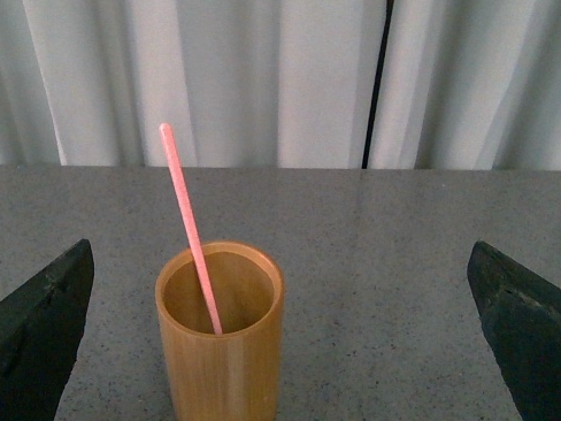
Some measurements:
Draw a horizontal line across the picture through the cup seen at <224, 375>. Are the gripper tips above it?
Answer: yes
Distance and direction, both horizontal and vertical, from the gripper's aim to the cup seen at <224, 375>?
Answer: left by 1.4 centimetres, down by 18.2 centimetres
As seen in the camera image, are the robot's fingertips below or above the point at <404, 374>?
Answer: above
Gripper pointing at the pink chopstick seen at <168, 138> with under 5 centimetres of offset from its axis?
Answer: no
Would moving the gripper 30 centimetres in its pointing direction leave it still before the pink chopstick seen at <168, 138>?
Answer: no
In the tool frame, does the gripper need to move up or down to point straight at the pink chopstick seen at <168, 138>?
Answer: down
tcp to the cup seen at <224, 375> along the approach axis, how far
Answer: 9.2 centimetres
